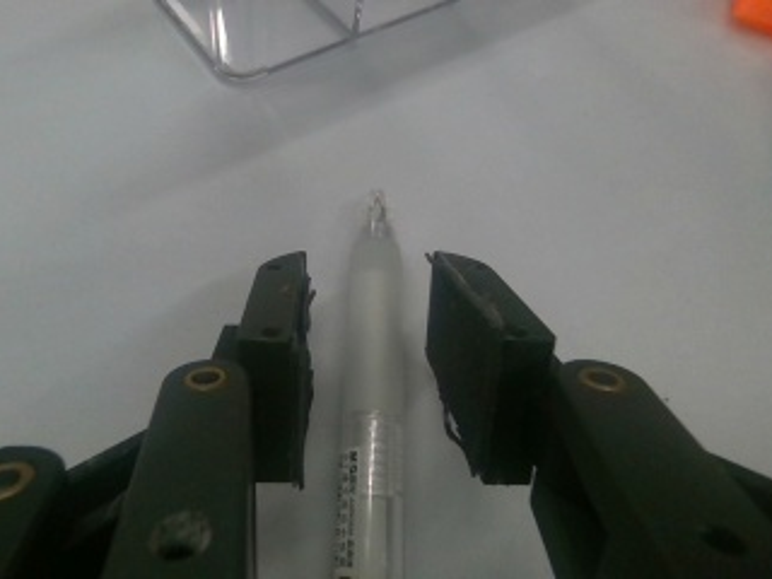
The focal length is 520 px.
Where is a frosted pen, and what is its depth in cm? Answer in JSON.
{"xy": [360, 556], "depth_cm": 8.5}
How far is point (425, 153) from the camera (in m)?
0.140
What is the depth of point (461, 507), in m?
0.098
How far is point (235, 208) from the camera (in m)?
0.127
